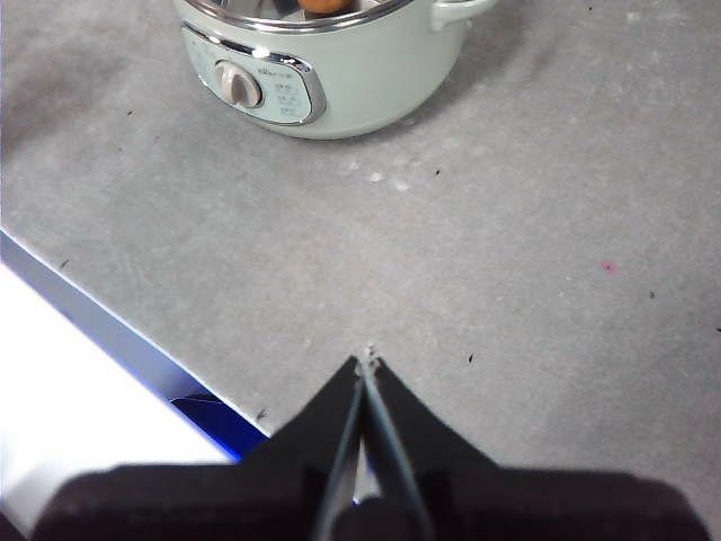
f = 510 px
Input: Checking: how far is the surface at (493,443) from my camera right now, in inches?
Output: Close to 14.1 in.
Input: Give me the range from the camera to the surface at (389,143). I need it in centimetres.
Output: About 45.8 cm from the camera.
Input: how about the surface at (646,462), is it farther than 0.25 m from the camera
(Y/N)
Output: Y
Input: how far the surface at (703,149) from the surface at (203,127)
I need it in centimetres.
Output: roughly 44.2 cm
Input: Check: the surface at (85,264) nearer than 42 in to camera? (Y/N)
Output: Y
